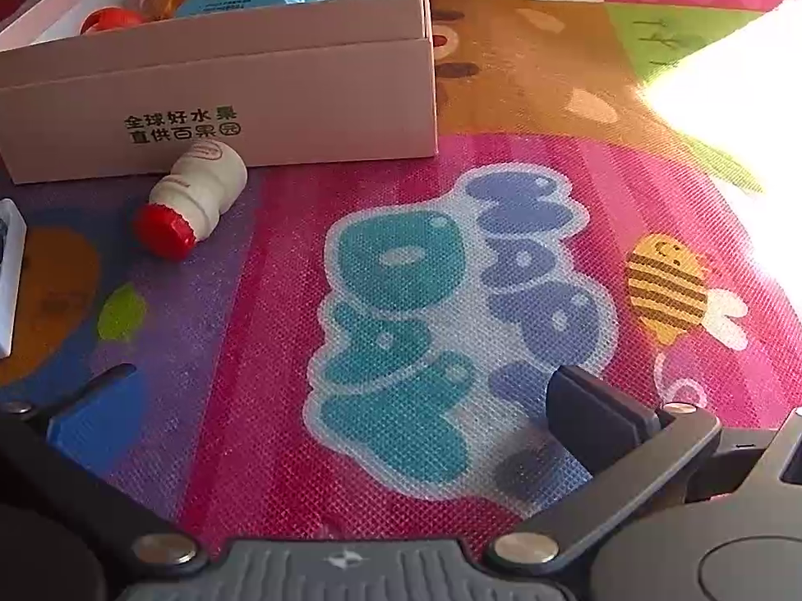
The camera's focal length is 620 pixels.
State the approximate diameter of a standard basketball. About 24 centimetres
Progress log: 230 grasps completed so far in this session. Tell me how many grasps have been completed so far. 230 grasps
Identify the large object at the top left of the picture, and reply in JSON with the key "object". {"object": "pale pink box"}
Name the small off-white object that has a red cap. It is a small plastic bottle.
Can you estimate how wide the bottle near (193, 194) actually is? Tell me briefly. My estimate is 1.0 in.
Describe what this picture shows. A robot gripper is held over a colourful mat with cartoon lettering and a bee, with a small red-capped bottle lying by a pale pink box that holds a few items.
